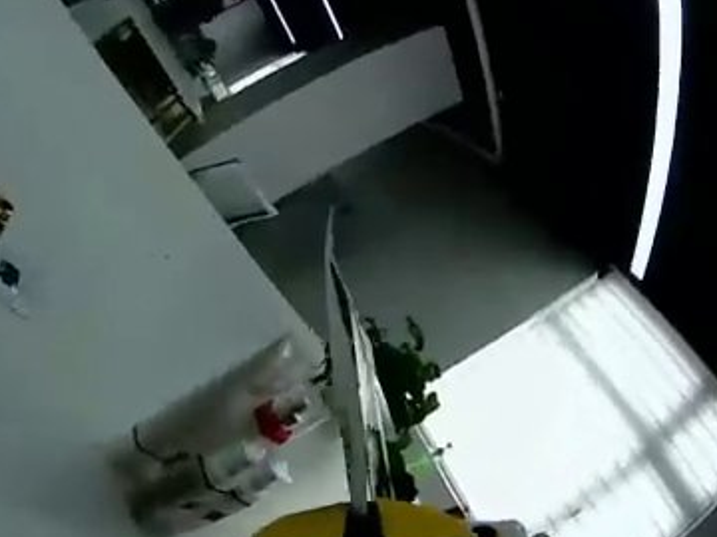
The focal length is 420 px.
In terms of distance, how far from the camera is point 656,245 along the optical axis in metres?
2.01

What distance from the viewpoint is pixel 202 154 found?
273.7cm

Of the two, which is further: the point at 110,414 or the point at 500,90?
the point at 500,90

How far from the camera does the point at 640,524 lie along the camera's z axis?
164.8 centimetres

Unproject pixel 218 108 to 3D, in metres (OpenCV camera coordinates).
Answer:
(-1.074, -1.264, 2.976)

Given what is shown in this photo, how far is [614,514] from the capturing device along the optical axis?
1.75 meters

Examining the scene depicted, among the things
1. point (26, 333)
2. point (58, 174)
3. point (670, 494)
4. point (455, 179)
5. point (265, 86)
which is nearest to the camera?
point (26, 333)

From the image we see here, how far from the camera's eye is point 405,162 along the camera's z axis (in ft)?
12.95

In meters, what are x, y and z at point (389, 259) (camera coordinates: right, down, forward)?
(0.240, -0.071, 3.282)

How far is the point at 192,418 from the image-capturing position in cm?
27.8

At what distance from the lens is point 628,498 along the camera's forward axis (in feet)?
5.82

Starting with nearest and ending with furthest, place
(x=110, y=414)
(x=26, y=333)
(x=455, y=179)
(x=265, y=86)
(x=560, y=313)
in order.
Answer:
1. (x=26, y=333)
2. (x=110, y=414)
3. (x=560, y=313)
4. (x=265, y=86)
5. (x=455, y=179)

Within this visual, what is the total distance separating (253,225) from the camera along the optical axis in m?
3.98

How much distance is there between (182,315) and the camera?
592 mm

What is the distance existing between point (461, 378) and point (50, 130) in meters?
2.59

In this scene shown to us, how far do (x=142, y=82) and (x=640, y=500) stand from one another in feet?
14.38

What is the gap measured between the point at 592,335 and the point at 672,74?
1767 mm

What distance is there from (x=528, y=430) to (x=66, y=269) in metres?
2.52

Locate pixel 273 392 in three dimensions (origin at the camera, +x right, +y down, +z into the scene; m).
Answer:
(-0.065, 0.094, 0.305)

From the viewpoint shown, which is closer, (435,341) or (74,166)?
(74,166)

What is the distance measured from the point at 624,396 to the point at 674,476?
626 mm

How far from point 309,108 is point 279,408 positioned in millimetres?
2845

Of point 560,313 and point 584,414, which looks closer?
point 584,414
